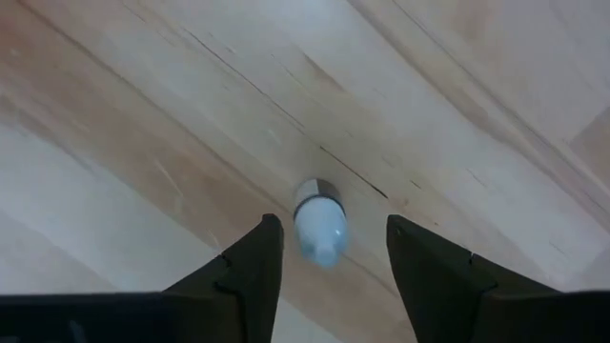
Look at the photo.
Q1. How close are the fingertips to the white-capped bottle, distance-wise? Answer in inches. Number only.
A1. 0.4

